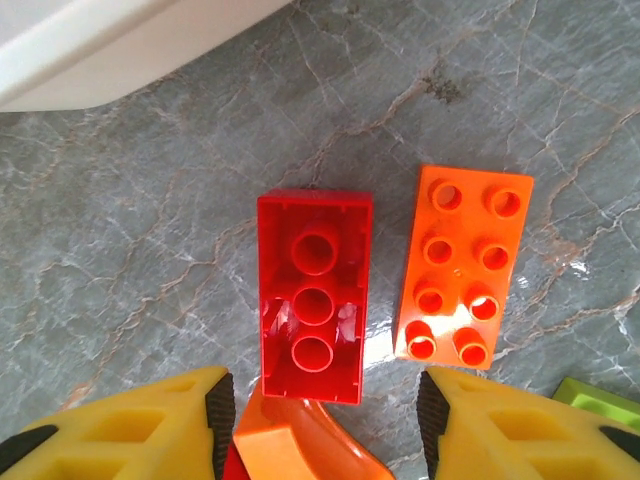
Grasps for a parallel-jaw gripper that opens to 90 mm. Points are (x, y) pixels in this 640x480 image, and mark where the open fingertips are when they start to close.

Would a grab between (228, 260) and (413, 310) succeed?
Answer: Yes

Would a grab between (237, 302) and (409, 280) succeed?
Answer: Yes

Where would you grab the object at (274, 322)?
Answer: [[240, 281], [401, 291]]

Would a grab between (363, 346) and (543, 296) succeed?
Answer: No

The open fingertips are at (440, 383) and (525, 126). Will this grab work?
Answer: Yes

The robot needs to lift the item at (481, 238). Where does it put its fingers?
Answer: [[434, 371], [469, 139]]

